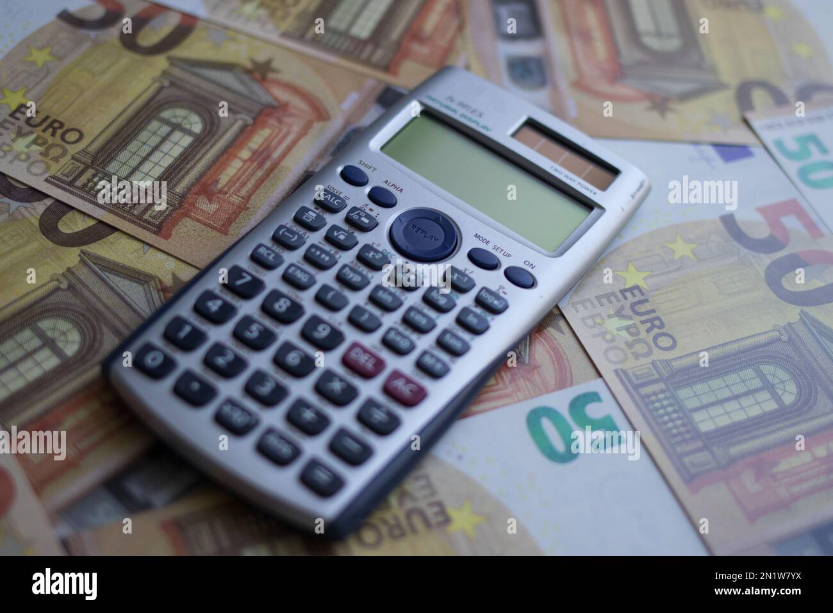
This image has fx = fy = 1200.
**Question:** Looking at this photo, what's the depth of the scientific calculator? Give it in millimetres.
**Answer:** approximately 346 millimeters

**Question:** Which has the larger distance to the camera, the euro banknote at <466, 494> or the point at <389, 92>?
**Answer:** the point at <389, 92>

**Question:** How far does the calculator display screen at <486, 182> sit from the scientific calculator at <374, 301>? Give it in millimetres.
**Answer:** approximately 62 millimeters

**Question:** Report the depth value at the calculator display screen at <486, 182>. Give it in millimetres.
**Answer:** approximately 380 millimeters

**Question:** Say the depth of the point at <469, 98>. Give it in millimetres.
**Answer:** approximately 399 millimeters

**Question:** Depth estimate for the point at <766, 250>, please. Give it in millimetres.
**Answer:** approximately 402 millimeters

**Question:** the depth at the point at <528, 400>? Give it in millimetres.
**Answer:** approximately 360 millimeters

